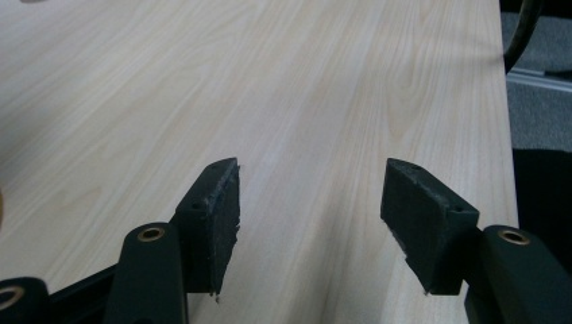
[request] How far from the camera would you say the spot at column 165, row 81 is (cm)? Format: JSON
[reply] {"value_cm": 24.4}
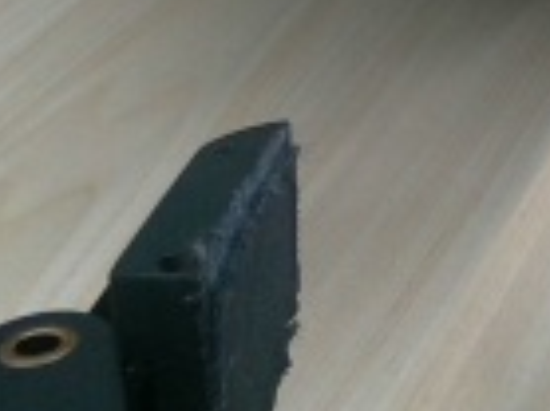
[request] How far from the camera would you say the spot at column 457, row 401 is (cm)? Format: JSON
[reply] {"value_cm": 17.9}
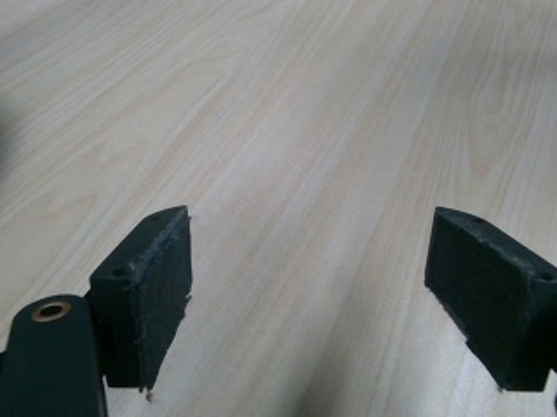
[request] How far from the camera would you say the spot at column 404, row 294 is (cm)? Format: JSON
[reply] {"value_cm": 15.5}
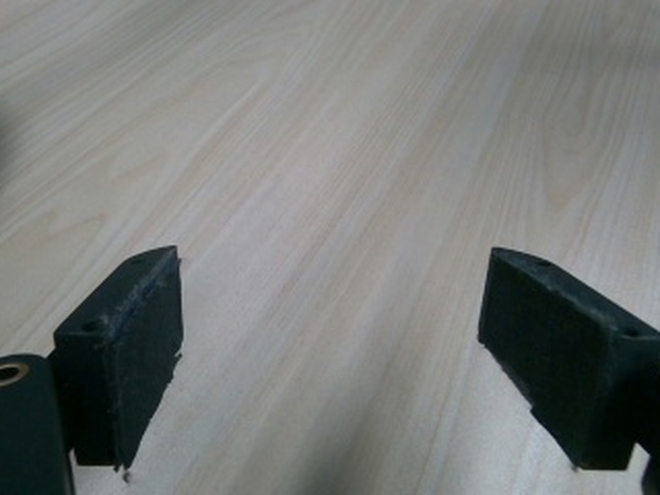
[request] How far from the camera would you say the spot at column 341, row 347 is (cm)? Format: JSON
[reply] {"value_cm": 15.6}
